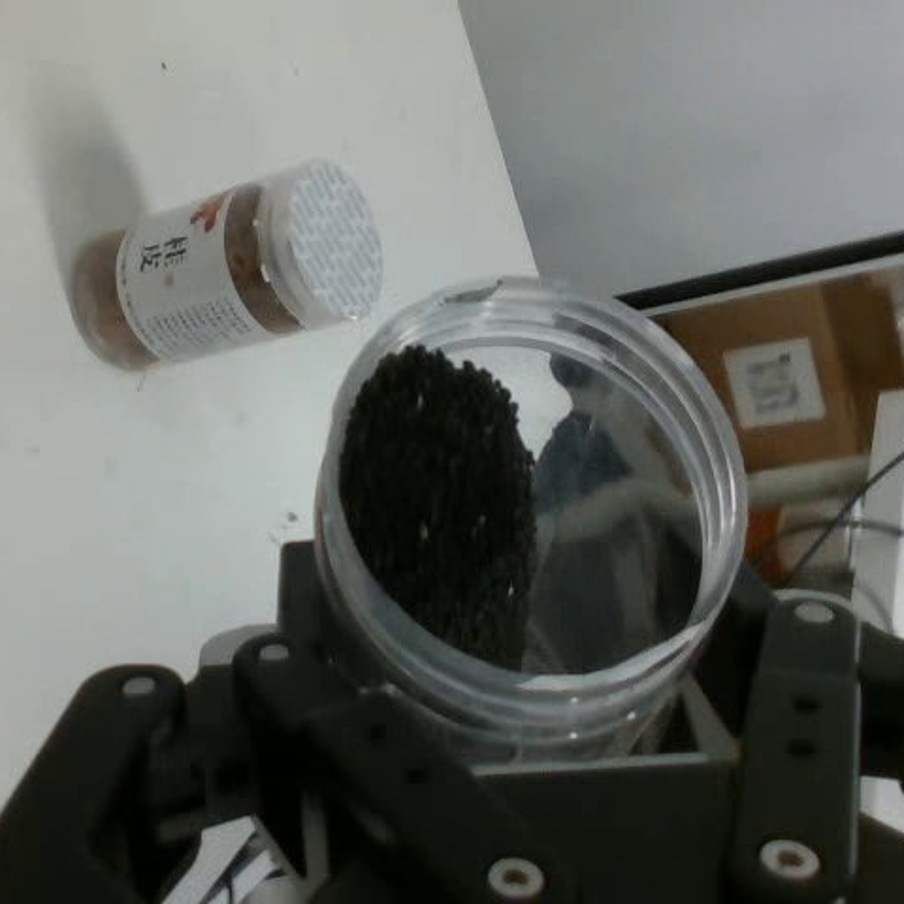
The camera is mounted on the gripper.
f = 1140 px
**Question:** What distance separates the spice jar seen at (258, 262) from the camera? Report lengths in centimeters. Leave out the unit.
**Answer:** 42.6

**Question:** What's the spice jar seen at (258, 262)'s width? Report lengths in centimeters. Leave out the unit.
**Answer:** 5.9

